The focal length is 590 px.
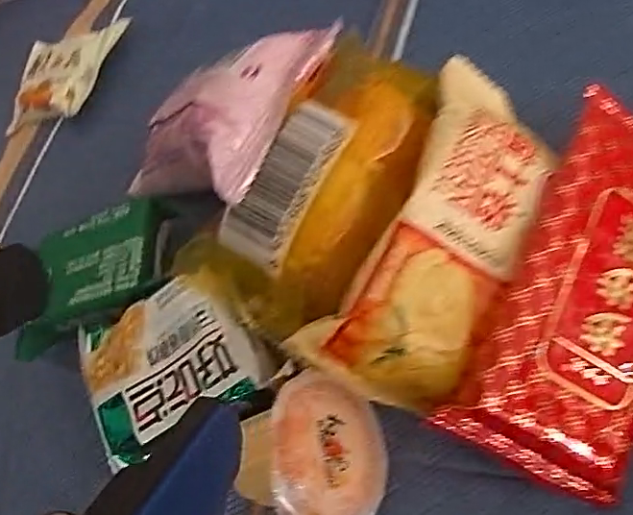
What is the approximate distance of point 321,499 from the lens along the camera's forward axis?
150mm

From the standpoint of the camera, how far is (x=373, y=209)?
0.173 m

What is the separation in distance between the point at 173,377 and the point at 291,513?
0.063 m

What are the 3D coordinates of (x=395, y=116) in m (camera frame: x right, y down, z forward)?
(0.023, -0.043, 0.175)

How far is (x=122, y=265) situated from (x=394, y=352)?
0.113 m

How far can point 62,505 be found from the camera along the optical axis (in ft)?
0.688

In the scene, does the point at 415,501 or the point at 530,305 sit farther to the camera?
the point at 415,501

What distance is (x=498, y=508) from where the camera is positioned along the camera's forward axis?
0.154 metres

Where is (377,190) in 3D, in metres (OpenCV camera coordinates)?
(0.018, -0.020, 0.173)

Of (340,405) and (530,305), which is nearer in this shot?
(530,305)

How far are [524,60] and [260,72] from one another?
107 millimetres

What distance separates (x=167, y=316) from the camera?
19.5cm

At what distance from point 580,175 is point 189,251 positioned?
0.127 meters

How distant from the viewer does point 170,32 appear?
31.0cm

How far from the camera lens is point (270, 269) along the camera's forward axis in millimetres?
176

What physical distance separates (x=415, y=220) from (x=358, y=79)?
0.055 m

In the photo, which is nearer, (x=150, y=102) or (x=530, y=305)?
(x=530, y=305)

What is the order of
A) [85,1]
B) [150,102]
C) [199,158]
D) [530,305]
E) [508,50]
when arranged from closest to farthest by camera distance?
[530,305] < [199,158] < [508,50] < [150,102] < [85,1]

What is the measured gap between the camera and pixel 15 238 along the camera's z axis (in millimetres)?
287

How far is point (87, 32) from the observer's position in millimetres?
348

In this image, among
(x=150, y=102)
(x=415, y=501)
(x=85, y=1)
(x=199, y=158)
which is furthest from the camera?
(x=85, y=1)

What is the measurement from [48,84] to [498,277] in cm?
28.0

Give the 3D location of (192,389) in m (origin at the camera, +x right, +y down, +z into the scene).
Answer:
(-0.040, 0.040, 0.179)
